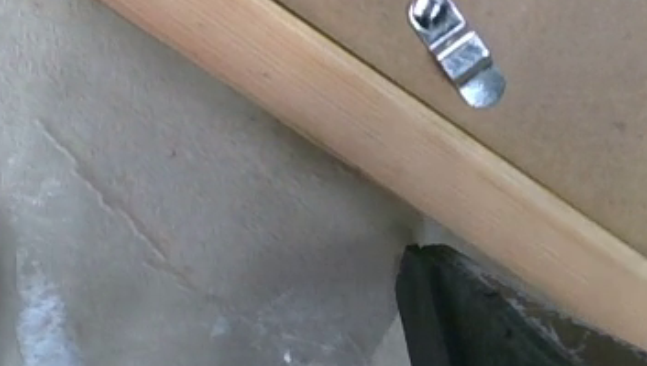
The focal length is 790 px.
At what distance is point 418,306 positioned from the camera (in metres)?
0.151

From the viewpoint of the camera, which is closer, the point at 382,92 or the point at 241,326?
the point at 382,92

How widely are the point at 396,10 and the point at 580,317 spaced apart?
65 millimetres

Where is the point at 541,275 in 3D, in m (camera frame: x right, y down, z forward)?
(0.038, 0.016, 0.146)

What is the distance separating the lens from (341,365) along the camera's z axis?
0.163 meters

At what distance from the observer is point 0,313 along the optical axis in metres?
0.149

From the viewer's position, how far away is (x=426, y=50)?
0.134 metres

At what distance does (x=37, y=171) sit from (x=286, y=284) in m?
0.052

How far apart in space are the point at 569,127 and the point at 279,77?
0.173 feet

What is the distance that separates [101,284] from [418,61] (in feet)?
0.239

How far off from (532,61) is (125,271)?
0.084m

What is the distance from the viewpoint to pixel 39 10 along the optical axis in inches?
5.19

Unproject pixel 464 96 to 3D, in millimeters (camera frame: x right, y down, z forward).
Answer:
(24, -15, 137)

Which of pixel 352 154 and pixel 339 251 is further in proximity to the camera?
pixel 339 251

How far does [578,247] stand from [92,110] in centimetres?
9.0

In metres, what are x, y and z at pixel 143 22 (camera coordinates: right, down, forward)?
(-0.028, -0.025, 0.118)

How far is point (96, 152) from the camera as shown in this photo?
142 mm

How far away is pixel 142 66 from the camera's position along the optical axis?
0.453ft

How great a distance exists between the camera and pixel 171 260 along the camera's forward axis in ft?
0.494

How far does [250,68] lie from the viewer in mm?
124

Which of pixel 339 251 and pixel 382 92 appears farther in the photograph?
pixel 339 251
